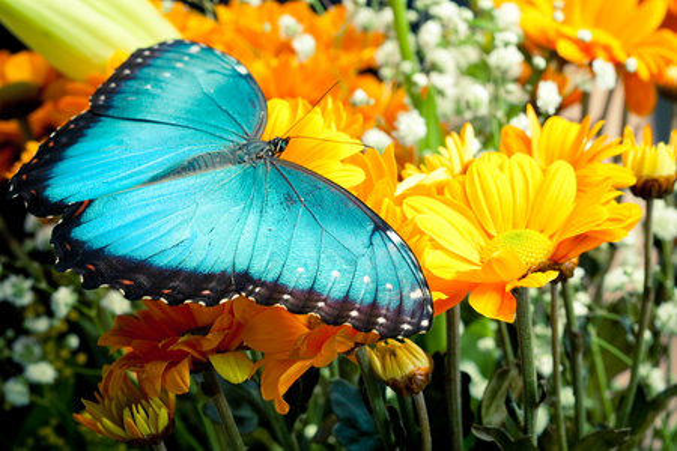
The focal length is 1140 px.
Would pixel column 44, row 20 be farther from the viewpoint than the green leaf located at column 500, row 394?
Yes
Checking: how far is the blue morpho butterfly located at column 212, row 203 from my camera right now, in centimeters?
28 centimeters
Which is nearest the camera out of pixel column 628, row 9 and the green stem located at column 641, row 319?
The green stem located at column 641, row 319
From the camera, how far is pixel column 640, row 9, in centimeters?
38 centimeters
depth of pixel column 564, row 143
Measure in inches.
11 inches
